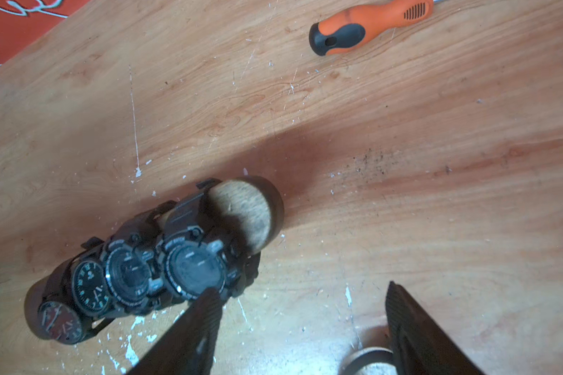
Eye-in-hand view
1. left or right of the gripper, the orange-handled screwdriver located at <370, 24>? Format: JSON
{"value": "right"}
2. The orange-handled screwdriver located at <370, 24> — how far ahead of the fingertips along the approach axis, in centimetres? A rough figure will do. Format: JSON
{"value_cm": 18}
